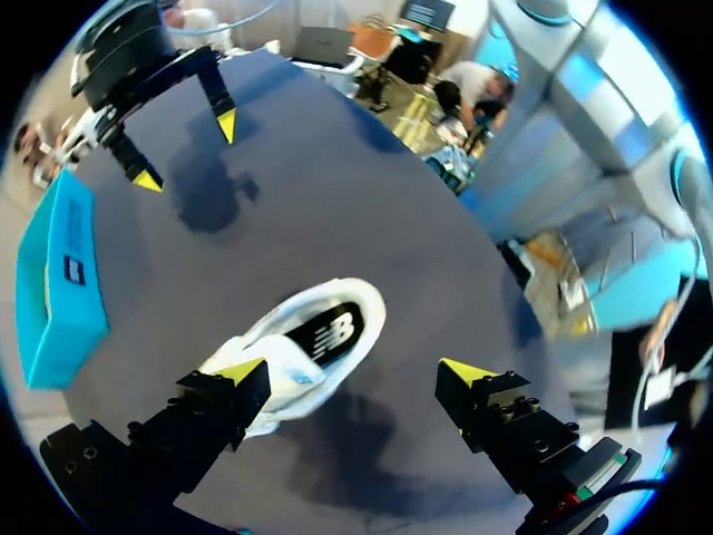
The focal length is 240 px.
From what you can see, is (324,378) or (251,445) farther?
(251,445)

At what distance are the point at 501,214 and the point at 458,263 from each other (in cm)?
40.8

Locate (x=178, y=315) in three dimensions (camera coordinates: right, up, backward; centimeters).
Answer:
(-24.7, -6.0, -26.0)

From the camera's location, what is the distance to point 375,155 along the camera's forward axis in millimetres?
383

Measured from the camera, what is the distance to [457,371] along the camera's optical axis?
89mm

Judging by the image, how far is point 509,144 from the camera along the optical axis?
0.479 m

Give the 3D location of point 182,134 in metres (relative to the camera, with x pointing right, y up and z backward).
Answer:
(-0.376, 0.302, -0.342)

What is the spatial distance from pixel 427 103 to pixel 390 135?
188.0 centimetres

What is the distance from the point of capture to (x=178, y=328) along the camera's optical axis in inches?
10.06

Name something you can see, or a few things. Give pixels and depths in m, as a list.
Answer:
- shoe (318, 336): 0.245 m

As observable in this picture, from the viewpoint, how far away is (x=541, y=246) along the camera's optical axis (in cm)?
139.0

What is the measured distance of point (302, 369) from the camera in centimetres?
18.0

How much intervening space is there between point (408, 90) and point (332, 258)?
222.7 cm

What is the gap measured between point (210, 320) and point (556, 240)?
2307 mm

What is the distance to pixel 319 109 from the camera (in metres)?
0.401

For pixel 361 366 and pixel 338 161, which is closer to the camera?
pixel 361 366

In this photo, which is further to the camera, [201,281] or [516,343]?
[516,343]

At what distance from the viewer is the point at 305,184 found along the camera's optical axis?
13.56 inches
